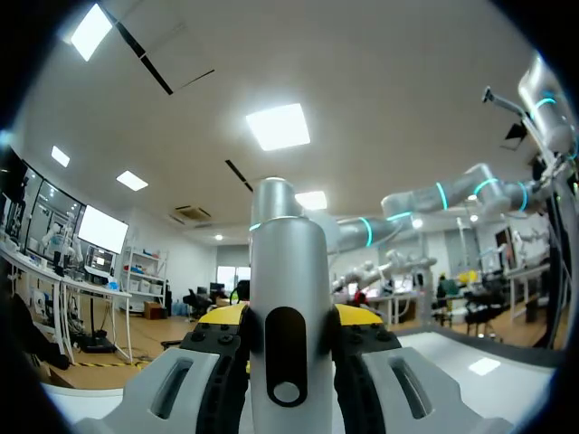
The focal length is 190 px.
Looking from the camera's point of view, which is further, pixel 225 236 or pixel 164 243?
pixel 225 236

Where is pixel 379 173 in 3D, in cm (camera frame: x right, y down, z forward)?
(133.6, -79.3, 272.2)

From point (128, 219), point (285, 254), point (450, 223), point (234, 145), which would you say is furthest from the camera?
point (450, 223)

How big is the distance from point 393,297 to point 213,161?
463.2 cm

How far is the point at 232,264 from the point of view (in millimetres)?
5712

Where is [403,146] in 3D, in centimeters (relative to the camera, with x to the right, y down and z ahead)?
(146.0, -104.4, 212.2)

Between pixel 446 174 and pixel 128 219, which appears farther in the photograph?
pixel 128 219

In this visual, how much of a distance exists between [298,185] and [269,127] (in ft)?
4.483

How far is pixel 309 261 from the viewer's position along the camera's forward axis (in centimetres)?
9.8

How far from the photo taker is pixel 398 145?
83.62 inches

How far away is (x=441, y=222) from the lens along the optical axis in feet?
12.848

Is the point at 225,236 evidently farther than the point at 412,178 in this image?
Yes

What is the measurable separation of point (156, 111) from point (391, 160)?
10.317 feet

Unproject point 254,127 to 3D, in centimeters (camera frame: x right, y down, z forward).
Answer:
(-43.2, -105.1, 188.5)

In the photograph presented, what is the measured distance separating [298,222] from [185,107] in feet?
7.428

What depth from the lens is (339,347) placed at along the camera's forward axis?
2.61 inches

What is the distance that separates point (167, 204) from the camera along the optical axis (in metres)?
3.593

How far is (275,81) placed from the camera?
1433mm

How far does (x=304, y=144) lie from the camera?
2.268m

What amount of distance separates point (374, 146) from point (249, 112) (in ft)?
5.277

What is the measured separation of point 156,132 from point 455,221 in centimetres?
649.4

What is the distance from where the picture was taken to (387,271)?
1464 millimetres

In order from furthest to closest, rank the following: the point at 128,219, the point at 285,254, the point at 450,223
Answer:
the point at 450,223 → the point at 128,219 → the point at 285,254
